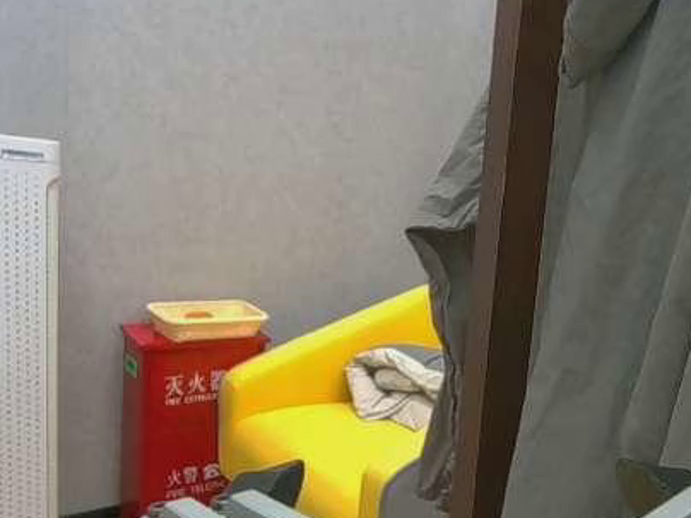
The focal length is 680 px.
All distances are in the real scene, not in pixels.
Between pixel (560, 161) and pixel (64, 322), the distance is 167 cm.
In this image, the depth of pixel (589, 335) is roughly 40 cm.
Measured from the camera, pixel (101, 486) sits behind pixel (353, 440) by 37 cm.
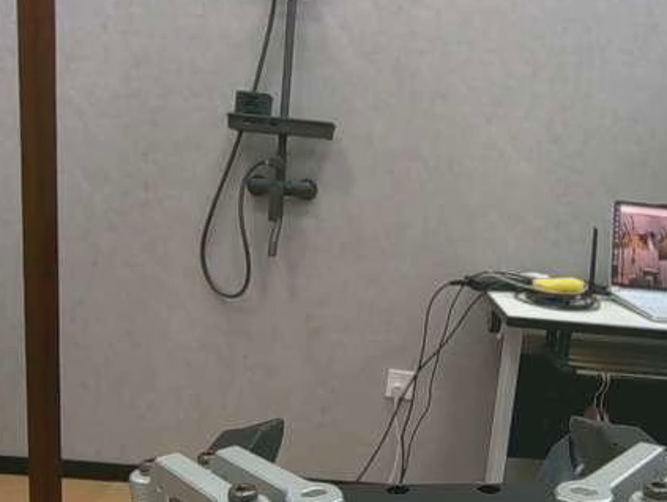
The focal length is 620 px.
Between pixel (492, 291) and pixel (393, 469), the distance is 71 cm.
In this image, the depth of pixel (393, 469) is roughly 188 cm.
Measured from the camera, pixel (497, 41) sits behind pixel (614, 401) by 32 cm.
